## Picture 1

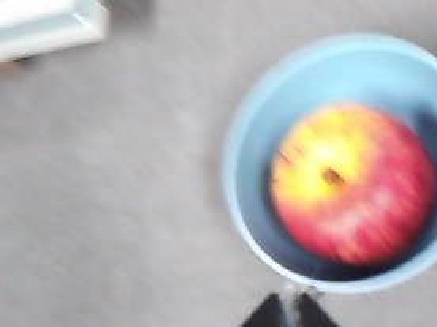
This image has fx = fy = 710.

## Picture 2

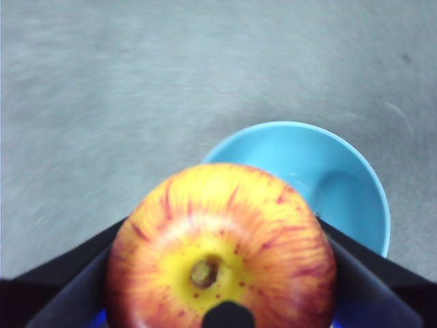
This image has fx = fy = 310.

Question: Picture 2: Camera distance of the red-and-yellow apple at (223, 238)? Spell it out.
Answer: eight centimetres

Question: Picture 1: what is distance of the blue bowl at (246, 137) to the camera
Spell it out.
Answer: thirty-five centimetres

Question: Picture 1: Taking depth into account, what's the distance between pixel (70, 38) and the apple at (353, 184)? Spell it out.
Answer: twenty-three centimetres

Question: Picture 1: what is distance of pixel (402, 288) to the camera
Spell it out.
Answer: thirty-five centimetres

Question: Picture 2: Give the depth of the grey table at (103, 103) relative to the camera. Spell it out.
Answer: twenty-eight centimetres

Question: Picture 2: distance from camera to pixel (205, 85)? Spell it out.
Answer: twenty-eight centimetres

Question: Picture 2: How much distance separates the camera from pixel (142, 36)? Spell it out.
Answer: thirty centimetres

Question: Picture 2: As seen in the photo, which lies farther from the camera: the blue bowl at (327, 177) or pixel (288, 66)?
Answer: pixel (288, 66)

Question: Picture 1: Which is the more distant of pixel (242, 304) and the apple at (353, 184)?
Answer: pixel (242, 304)

